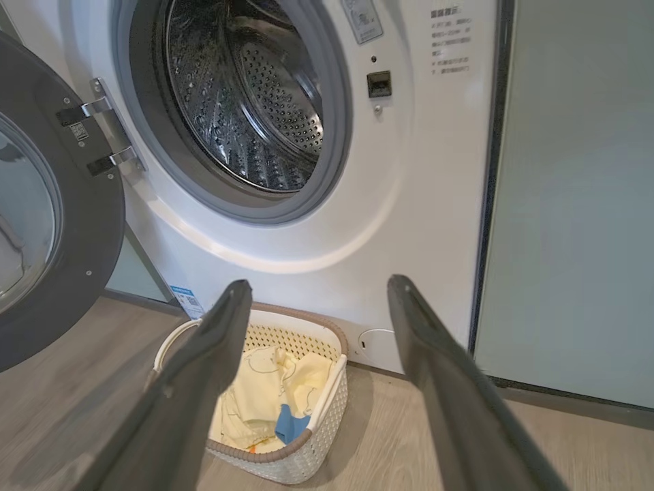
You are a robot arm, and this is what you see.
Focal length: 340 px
1. Measure the straight-line distance from the spot at pixel [67, 291] to the spot at pixel [644, 135]. Answer in mm.
666mm
2. what depth is the spot at pixel [46, 242] at
Answer in mm.
438mm
3. Depth estimate for the spot at pixel [67, 291], please. Answer in mm.
465mm
4. How far into the scene is the spot at pixel [617, 453], counting from the camera? Answer in mm.
443mm
5. When you look at this picture and think about how far things are from the camera, which would you say is nearer, the spot at pixel [615, 219] or the spot at pixel [172, 379]?
the spot at pixel [172, 379]
6. The spot at pixel [644, 135] nearer to the lens than the spot at pixel [121, 336]? Reply YES or NO.
YES
7. The spot at pixel [617, 453] is how far from the spot at pixel [46, 242]? Answer in mm.
833mm
